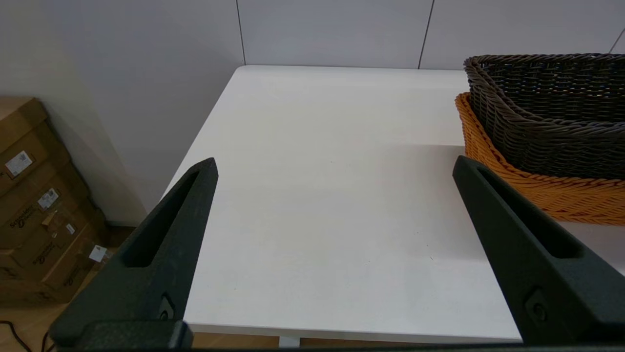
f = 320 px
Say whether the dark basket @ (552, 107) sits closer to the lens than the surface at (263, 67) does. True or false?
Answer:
True
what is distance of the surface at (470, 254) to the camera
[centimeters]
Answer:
34.5 cm
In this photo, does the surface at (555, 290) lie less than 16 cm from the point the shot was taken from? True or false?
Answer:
True
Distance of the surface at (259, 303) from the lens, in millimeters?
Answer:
297 mm
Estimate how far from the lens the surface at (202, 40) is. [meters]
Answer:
0.697 m
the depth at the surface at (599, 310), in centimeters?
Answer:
6.1 cm
